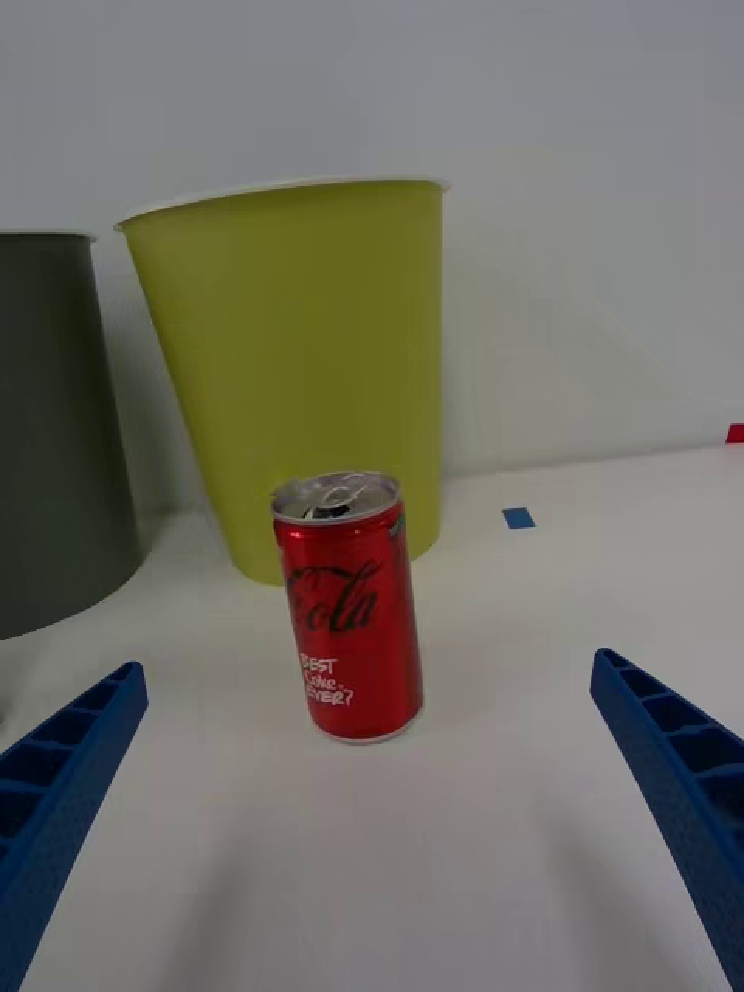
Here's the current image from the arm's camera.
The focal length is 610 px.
In reality, the red can @ x=349, y=605 is 4.9 cm wide.
A ruler laid along the red can @ x=349, y=605 would read about 10.9 cm.
The nearer to the camera, of the red can @ x=349, y=605 and the light green bin @ x=296, y=368, is the red can.
